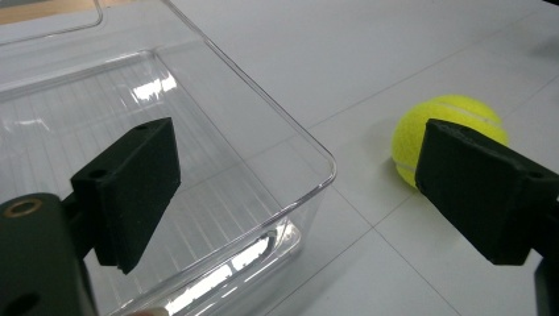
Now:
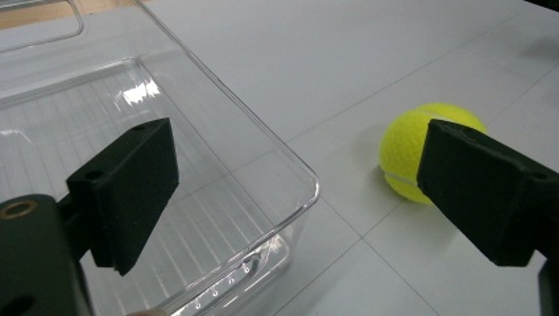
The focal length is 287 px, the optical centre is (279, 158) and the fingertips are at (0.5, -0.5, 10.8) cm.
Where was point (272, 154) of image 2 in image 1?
[288, 142]
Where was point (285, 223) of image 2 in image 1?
[297, 202]
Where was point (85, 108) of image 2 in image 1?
[102, 97]
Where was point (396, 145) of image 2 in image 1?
[409, 135]
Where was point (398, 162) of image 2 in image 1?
[411, 152]
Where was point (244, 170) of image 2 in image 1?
[259, 158]
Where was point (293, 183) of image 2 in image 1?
[308, 168]
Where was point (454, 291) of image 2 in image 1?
[464, 282]
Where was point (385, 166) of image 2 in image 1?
[397, 157]
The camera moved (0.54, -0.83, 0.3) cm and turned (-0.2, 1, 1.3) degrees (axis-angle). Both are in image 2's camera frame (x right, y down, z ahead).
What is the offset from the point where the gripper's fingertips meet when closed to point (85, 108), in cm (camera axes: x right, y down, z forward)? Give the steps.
Match in image 1: (102, 97)
Lens distortion: small
Without the rotation = (102, 97) rotated by (0.2, -1, -1.3) degrees = (94, 99)
Shift in x = 94 − 85 = 9 px, too small to triangulate
Estimated depth ≈ 23.6 cm
Right of the camera ≈ -16.2 cm
Down from the camera ≈ -4.1 cm
From the fingertips = (right, down, depth) − fingertips = (-16.2, -4.1, 23.6) − (0.5, -0.5, 10.8) = (-16.7, -3.6, 12.8) cm
Between the fingers? no
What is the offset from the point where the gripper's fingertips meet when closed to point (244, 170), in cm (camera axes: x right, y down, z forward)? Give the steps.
Match in image 1: (259, 158)
Lens distortion: small
Without the rotation = (259, 158) rotated by (0.2, -1, -1.3) degrees = (254, 158)
Shift in y = 158 − 170 = -12 px
Pixels from centre = 158 − 158 = 0 px
Depth = (focal length × move down − pixels from centre × move ahead) / shift = (287 × (-0.83) − 0 × 0.3) / (-12) = (-238.21 − 0) / (-12) = -238.21 / (-12) = 19.9 cm
Right of the camera = (x − centre x) × depth / focal length = (244 − 279) × 19.9 / 287 = -2.4 cm
Down from the camera = (y − centre y) × depth / focal length = (170 − 158) × 19.9 / 287 = 0.8 cm
From the fingertips = (right, down, depth) − fingertips = (-2.4, 0.8, 19.9) − (0.5, -0.5, 10.8) = (-2.9, 1.3, 9.1) cm
Between the fingers? no
